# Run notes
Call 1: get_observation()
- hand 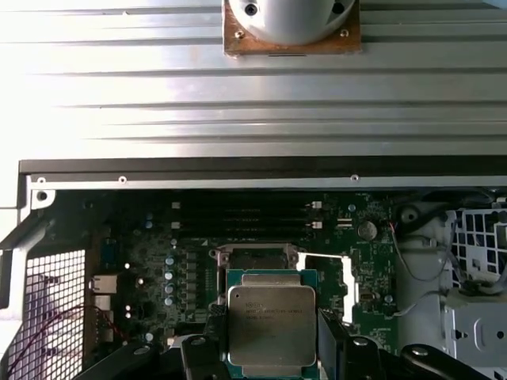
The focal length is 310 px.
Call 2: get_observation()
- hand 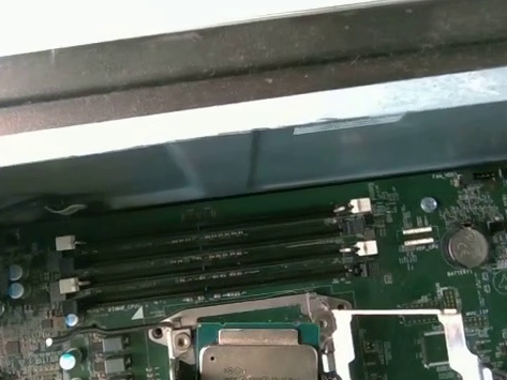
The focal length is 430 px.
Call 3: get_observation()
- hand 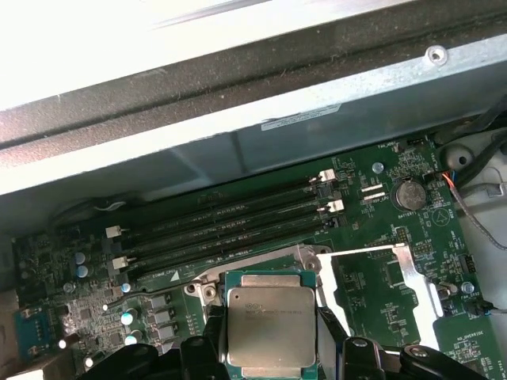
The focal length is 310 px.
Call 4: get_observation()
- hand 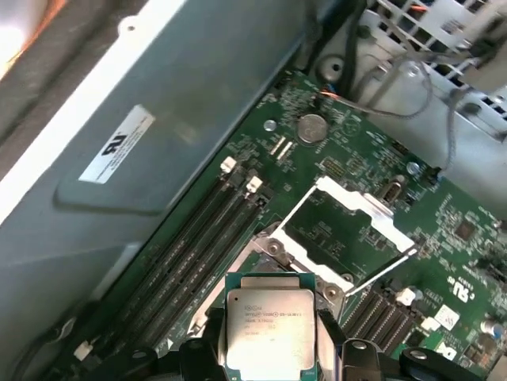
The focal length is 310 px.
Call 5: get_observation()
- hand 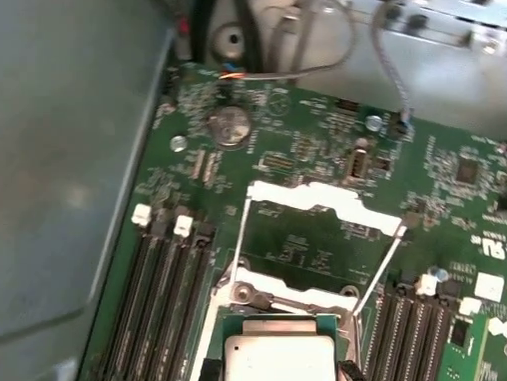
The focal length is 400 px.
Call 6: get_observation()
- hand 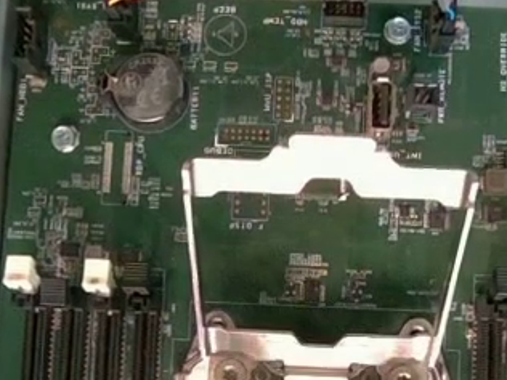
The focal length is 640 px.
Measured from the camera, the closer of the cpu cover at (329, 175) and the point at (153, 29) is the cpu cover at (329, 175).
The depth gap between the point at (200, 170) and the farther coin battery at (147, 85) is 2 inches.
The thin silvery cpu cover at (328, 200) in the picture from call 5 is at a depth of 6 inches.
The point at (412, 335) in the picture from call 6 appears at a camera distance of 6 inches.
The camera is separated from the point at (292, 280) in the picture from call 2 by 8 inches.
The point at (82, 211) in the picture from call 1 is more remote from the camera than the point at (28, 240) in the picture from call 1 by 2 inches.
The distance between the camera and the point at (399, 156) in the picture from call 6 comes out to 7 inches.
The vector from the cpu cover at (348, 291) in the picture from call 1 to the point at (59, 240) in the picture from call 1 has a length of 9 inches.
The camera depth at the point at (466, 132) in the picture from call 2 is 6 inches.
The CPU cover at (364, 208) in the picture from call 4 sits 6 inches from the camera.
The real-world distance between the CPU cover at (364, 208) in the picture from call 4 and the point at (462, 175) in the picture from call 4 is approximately 5 inches.
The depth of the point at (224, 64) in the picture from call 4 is 5 inches.
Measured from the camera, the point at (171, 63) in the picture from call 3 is 3 inches away.
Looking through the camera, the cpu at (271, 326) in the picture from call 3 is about 6 inches away.
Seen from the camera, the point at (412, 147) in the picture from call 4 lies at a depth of 9 inches.
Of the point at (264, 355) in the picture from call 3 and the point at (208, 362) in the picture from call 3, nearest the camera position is the point at (208, 362) in the picture from call 3.
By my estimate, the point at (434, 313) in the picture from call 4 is 8 inches from the camera.
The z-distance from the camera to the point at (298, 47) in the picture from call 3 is 3 inches.
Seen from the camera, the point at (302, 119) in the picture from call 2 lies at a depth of 3 inches.
